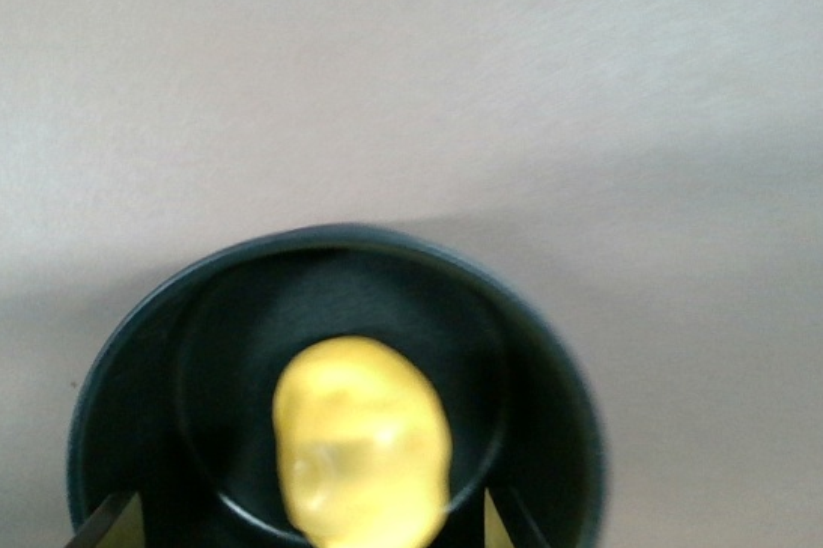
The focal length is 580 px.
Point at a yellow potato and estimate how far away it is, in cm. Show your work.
Pixel: (361, 450)
Opposite edges: (277, 465), (450, 448)
Apparent span = sqrt((450 - 277)^2 + (465 - 448)^2) = 174 px
Physical span ≈ 6.6 cm
Depth = focal length * physical span / apparent span = 580 * 6.6 / 174 = 22.0 cm
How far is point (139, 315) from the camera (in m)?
0.179
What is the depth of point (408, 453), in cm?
20.9
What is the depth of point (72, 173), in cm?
24.7
